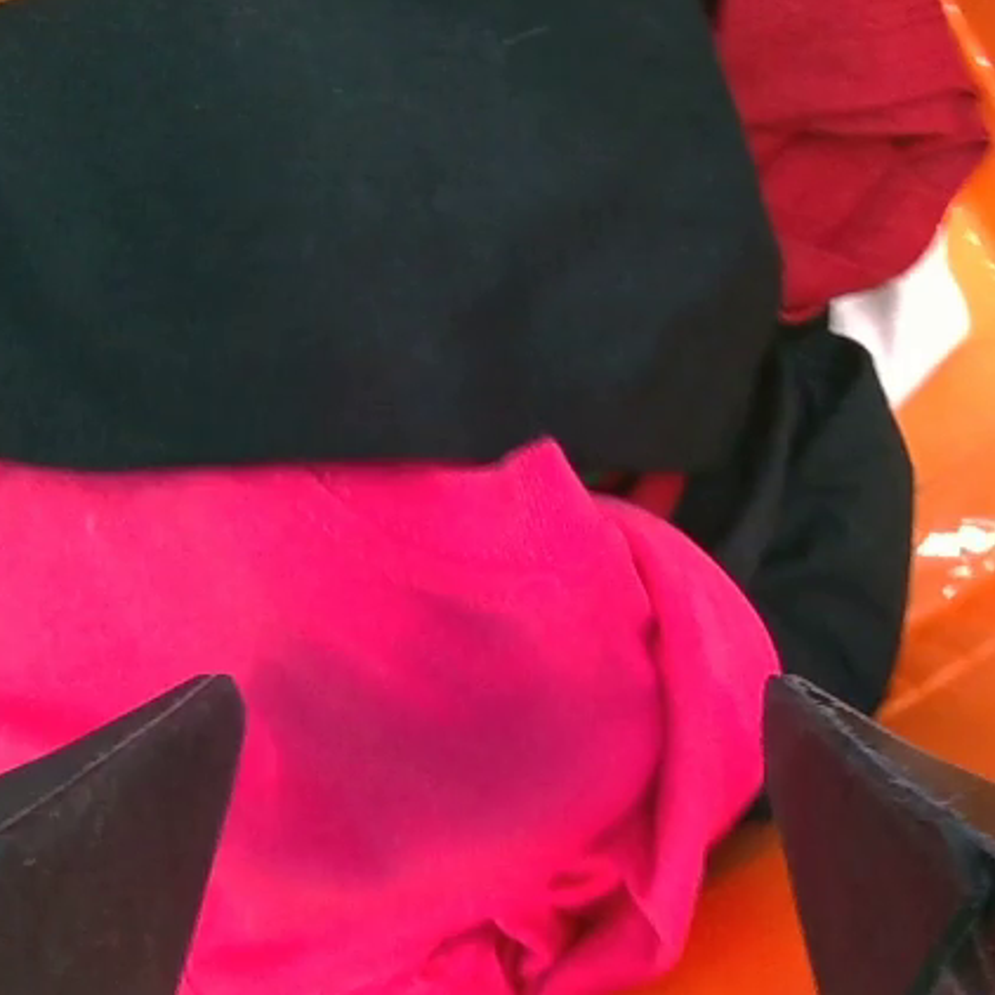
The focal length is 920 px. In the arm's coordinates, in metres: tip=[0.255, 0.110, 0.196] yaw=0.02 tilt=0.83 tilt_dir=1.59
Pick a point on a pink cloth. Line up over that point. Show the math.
Pink cloth: pixel (498, 677)
Where the gripper would land: (505, 661)
Gap right in the picture ≈ -0.002 m
Gap up in the picture ≈ -0.004 m
Picture right, in the arm's axes = (cos(yaw), sin(yaw)) = (cos(0.02), sin(0.02)) = (1.000, 0.020)
Picture up, in the arm's axes = (-sin(yaw), cos(yaw)) = (-0.020, 1.000)
Move = gap right * picture right + gap up * picture up = -0.002 * (1.000, 0.020) + (-0.004) * (-0.020, 1.000) = (-0.002, -0.004) m
New position = tip + move = (0.255, 0.110) + (-0.002, -0.004) = (0.253, 0.106) m
Distance to move = sqrt((-0.002)^2 + (-0.004)^2) = 0.004 m
Lined up before the move (within 0.02 m)? 0.004 < 0.02, so yes
